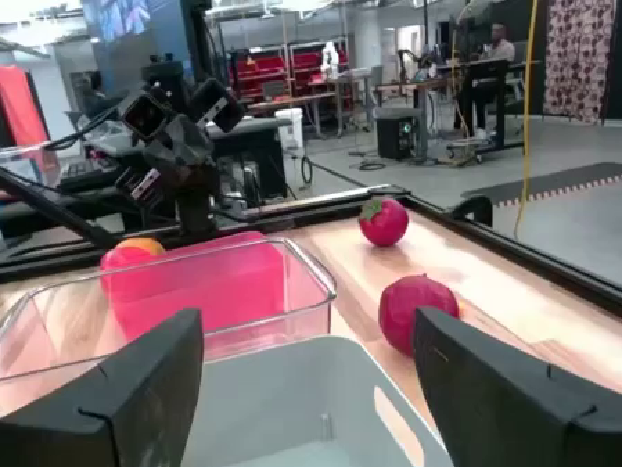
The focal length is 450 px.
Could you estimate how far the red tomato at pixel <385, 215> is from the camera in mm? Digits only. -> 610
the red tomato at pixel <385, 215> how wide
Report lengths in mm. Digits only. -> 65
